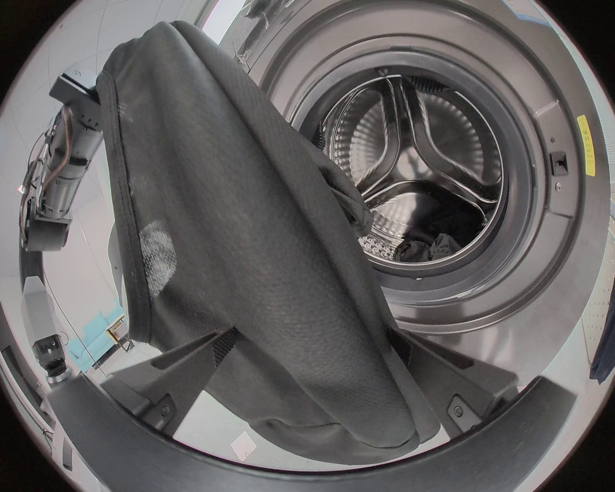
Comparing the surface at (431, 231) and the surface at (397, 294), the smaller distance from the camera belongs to the surface at (397, 294).
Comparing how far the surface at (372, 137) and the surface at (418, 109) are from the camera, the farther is the surface at (372, 137).
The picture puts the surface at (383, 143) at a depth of 0.36 m.
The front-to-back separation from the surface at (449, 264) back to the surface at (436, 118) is 0.05 m.
